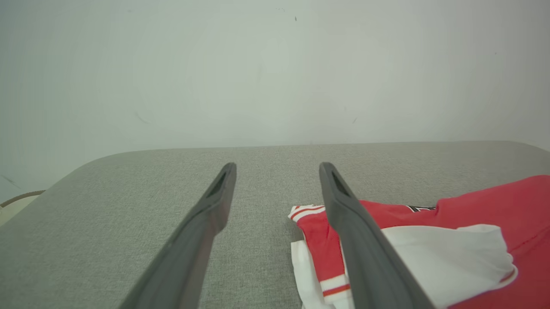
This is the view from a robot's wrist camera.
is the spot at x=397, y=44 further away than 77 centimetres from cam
No.
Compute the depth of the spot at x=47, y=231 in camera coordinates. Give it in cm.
Maybe 22.5 centimetres.
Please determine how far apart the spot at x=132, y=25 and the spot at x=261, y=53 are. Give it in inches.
About 11.2 inches apart.
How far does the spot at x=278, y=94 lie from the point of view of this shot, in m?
The spot at x=278, y=94 sits about 0.523 metres away.
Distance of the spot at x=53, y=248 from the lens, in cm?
It's about 20.4 centimetres away.
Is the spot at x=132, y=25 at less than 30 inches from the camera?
Yes.
